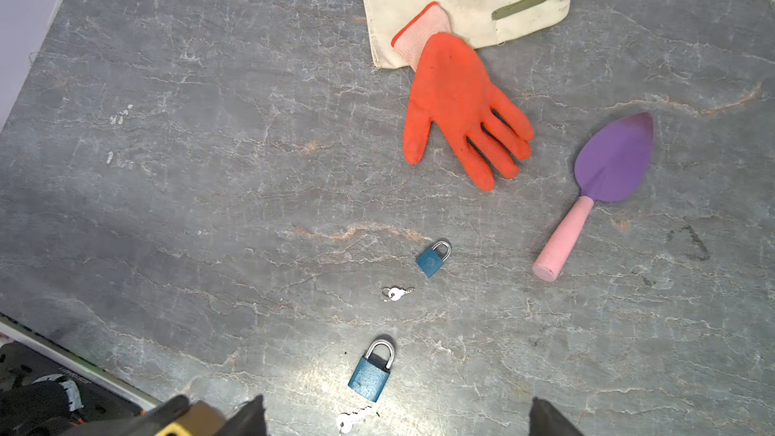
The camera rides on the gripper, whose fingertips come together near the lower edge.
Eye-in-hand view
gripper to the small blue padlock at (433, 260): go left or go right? right
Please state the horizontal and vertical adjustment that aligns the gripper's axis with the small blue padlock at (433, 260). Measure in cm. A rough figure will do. right by 5 cm, then down by 9 cm
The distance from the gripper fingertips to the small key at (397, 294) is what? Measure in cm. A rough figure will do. 27 cm
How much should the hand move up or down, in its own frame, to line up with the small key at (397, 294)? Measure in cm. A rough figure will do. down by 13 cm
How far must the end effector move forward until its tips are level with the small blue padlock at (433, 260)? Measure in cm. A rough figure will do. 25 cm
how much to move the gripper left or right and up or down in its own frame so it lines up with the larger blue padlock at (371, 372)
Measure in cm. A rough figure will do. left by 2 cm, then down by 19 cm
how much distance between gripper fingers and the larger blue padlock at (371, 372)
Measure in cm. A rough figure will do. 27 cm
